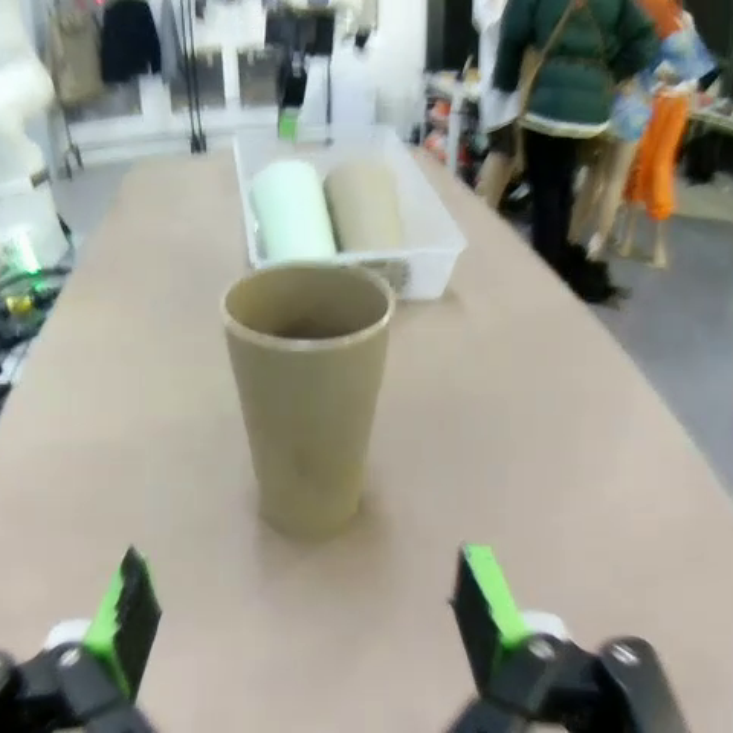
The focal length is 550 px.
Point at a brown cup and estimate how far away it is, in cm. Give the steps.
Location: (303, 324)
Opposite edges: (309, 264), (309, 536)
Span in the image = 536 - 264 = 272 px
Physical span: about 16.6 cm
Depth = focal length * physical span / span in the image = 550 * 16.6 / 272 = 33.6 cm
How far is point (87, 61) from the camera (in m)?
3.208
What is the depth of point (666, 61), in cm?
151.2
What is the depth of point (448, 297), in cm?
57.5
